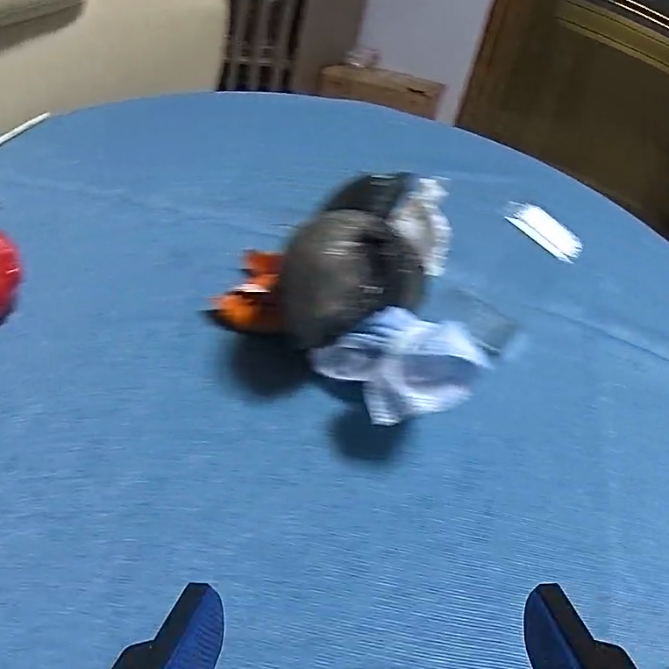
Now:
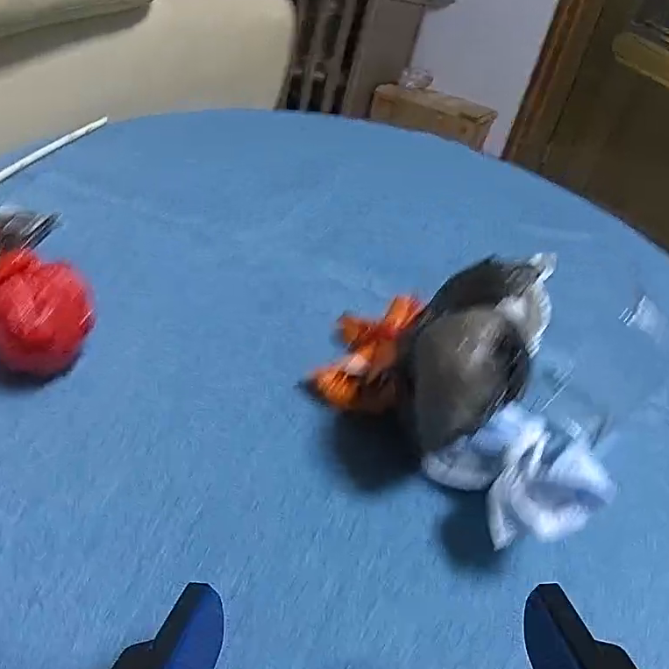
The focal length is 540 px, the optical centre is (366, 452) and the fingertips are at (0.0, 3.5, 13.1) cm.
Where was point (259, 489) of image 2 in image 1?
[163, 406]
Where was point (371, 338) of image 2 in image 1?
[270, 268]
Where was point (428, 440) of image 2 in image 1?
[308, 341]
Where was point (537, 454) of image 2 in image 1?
[415, 346]
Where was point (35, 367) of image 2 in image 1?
out of view
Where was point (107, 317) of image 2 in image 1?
[35, 276]
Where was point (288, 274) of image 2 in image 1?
[205, 227]
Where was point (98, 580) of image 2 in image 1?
[16, 493]
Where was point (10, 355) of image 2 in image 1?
out of view
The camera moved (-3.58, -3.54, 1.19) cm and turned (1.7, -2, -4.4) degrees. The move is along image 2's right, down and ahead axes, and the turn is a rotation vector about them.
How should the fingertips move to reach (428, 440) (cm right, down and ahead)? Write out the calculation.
Match in image 1: (308, 341)
Lens distortion: small
With the camera's turn undone = (308, 341) rotated by (-1.7, 2, 4.4) degrees = (335, 355)
Disparity in x = 335 - 428 = -93 px
Pixels from centre = 335 - 366 = -31 px
Depth = (focal length * move right - pixels from centre * move ahead) / disparity = (540 * (-3.58) - (-31) * 1.19) / (-93) = (-1933.2 - (-36.89)) / (-93) = -1896.31 / (-93) = 20.4 cm
Right of the camera = (x - centre x) * depth / focal length = (428 - 366) * 20.4 / 540 = 2.3 cm
Down from the camera = (y - centre y) * depth / focal length = (440 - 452) * 20.4 / 540 = -0.5 cm
From the fingertips = (right, down, depth) - fingertips = (2.3, -0.5, 20.4) - (0.0, 3.5, 13.1) = (2.3, -4.0, 7.3) cm
Would the fingertips close on that exact spot? no
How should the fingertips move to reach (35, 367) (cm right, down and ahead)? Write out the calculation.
Match in image 1: out of view, so can't triangulate
Depth ≈ 20.2 cm
Right of the camera ≈ -14.5 cm
Down from the camera ≈ -3.7 cm
From the fingertips = (right, down, depth) - fingertips = (-14.5, -3.7, 20.2) - (0.0, 3.5, 13.1) = (-14.5, -7.2, 7.1) cm
Would the fingertips close on that exact spot? no
